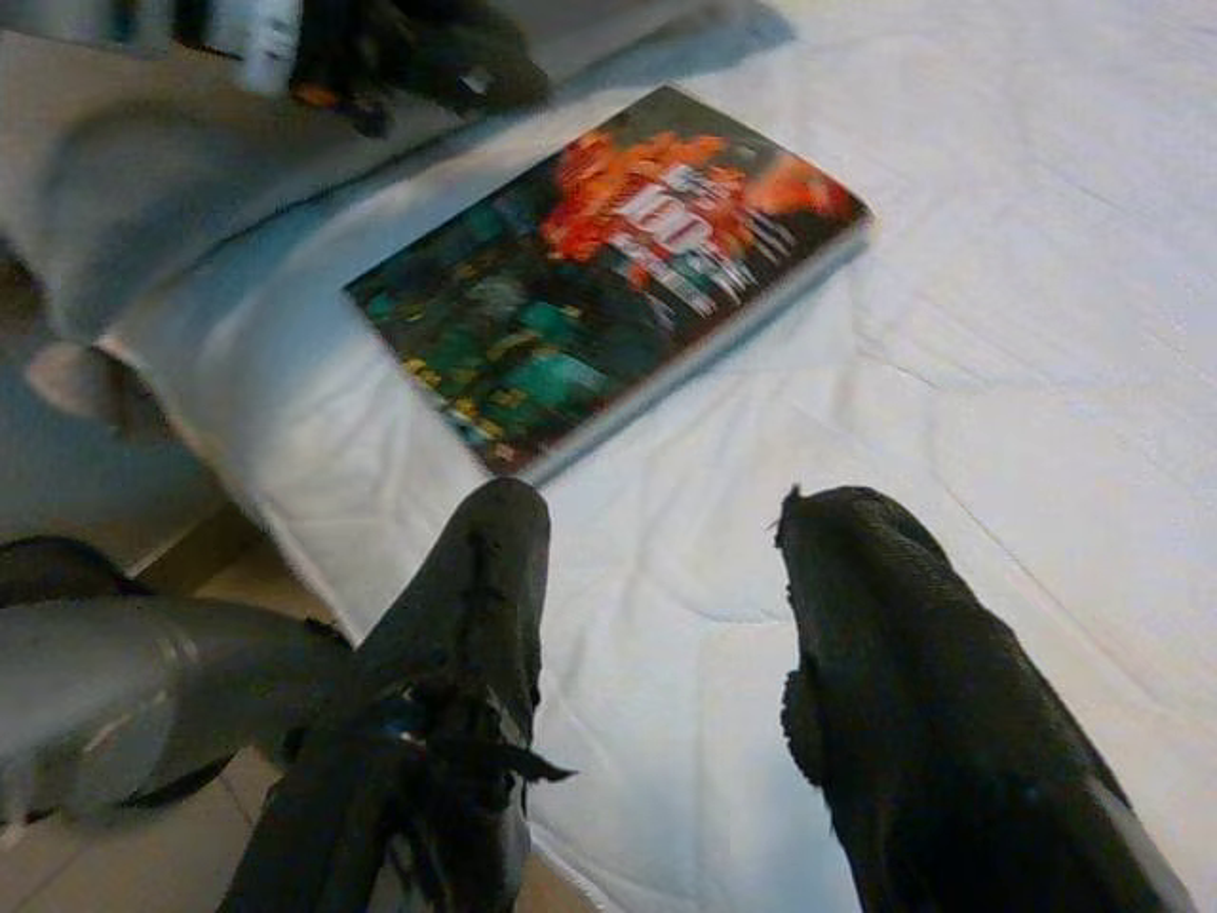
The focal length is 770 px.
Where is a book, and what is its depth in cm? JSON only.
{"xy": [580, 290], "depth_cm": 33.8}
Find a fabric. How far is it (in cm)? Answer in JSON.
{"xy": [1003, 369], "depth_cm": 30.0}
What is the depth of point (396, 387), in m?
0.351
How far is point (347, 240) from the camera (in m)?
0.390
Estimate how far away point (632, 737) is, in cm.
26.9
